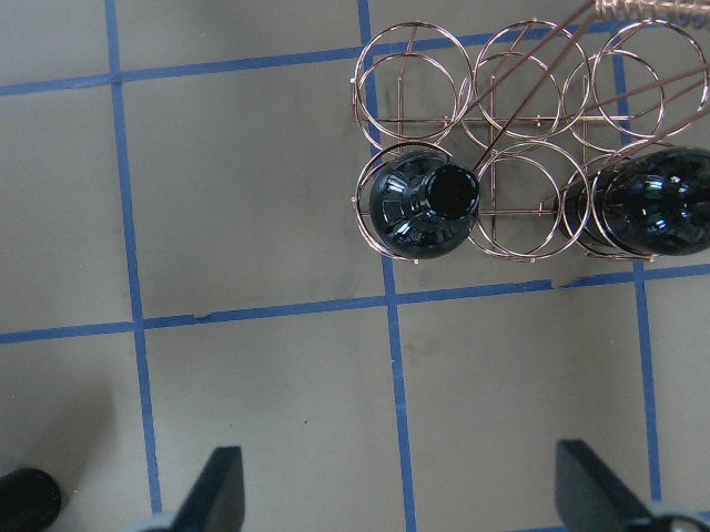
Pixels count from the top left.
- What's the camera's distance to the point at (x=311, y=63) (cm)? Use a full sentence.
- Looking through the camera, the point at (x=311, y=63) is about 48.9 cm away.
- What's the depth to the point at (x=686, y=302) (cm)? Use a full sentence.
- The point at (x=686, y=302) has a depth from the camera of 48.8 cm.
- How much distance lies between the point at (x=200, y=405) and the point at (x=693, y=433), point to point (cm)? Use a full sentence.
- Between the point at (x=200, y=405) and the point at (x=693, y=433), the distance is 47.6 cm.
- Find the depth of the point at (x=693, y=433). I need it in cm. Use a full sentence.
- The point at (x=693, y=433) has a depth from the camera of 49.0 cm.
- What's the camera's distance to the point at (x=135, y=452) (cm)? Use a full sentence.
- Relative to the camera, the point at (x=135, y=452) sits at a depth of 49.8 cm.
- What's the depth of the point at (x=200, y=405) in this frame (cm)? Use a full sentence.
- The photo places the point at (x=200, y=405) at a depth of 49.6 cm.
